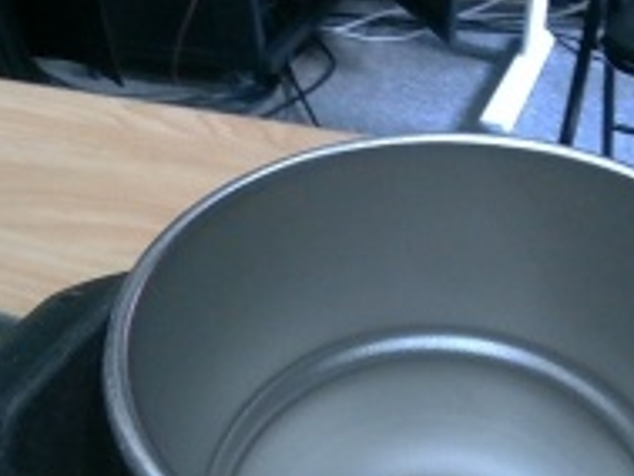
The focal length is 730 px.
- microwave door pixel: Not in frame
